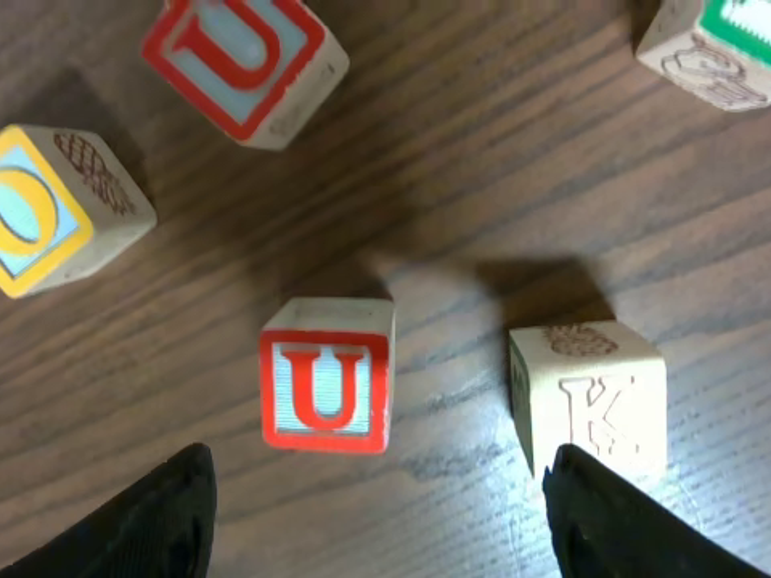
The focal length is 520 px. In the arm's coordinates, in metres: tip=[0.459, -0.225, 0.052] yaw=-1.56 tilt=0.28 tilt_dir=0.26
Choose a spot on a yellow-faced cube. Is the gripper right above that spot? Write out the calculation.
Yellow-faced cube: at (42, 203)
Where the gripper would land: (379, 416)
Offset right in the picture: about -0.076 m
Offset up in the picture: about 0.048 m
Picture right, in the arm's axes = (cos(yaw), sin(yaw)) = (cos(-1.56), sin(-1.56)) = (0.011, -1.000)
Picture up, in the arm's axes = (-sin(yaw), cos(yaw)) = (1.000, 0.011)
Move = offset right * picture right + offset up * picture up = -0.076 * (0.011, -1.000) + 0.048 * (1.000, 0.011) = (0.047, 0.077) m
Goal = tip + move = (0.459, -0.225) + (0.047, 0.077) = (0.506, -0.148) m
Length of the move = sqrt(0.047^2 + 0.077^2) = 0.090 m
Lined up (within 0.02 m)? 0.090 >= 0.02, so no
